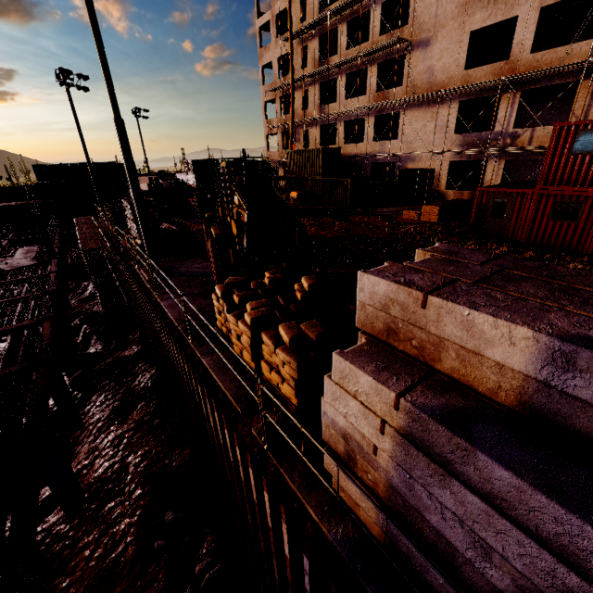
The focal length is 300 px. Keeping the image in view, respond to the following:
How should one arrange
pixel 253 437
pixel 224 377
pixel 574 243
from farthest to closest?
pixel 574 243
pixel 224 377
pixel 253 437

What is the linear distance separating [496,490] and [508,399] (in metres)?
0.72

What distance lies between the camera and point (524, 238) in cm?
1420

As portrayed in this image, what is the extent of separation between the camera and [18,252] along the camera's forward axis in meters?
30.5

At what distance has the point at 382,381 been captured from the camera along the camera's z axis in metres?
2.86

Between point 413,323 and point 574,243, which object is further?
point 574,243

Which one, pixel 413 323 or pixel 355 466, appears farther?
pixel 355 466

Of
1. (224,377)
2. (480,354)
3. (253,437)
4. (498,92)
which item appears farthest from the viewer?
(498,92)

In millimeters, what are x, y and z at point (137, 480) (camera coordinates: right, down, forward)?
(-5757, 6664, 10742)

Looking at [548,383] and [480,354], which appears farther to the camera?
[480,354]

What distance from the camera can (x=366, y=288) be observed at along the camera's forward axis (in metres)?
3.45

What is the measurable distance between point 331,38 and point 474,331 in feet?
121

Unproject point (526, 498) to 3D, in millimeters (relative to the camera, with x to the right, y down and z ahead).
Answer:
(1514, 1331, 1949)

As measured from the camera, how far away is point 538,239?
13.8 metres

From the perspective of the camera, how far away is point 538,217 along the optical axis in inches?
534

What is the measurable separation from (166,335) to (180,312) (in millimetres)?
803

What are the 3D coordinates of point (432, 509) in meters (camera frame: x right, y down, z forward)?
(1.22, 1.91, 2.67)

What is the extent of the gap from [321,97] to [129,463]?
3678cm

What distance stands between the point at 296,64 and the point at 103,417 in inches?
1542

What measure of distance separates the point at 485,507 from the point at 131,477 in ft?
41.6

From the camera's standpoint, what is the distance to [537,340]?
217 cm

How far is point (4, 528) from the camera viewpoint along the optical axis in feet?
31.8

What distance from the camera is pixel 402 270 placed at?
3451 millimetres
